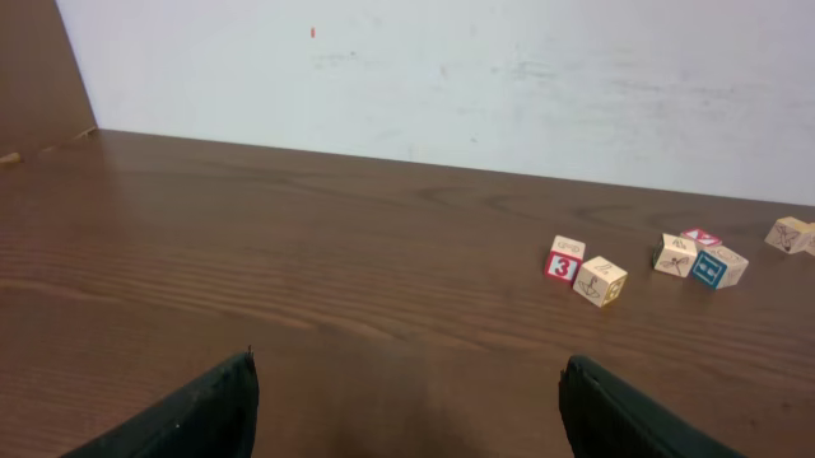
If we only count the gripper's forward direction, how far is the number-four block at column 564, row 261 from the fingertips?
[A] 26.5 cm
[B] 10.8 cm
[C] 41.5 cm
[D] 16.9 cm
[A] 26.5 cm
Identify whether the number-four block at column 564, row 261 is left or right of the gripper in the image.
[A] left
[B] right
[B] right
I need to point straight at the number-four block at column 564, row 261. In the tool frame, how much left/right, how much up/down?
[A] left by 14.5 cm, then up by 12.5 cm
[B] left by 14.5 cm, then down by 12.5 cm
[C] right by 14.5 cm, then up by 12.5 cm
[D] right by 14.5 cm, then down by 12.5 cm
[D] right by 14.5 cm, then down by 12.5 cm
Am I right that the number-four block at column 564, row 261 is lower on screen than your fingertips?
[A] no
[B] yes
[A] no
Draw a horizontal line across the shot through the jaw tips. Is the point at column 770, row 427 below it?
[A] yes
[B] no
[A] yes
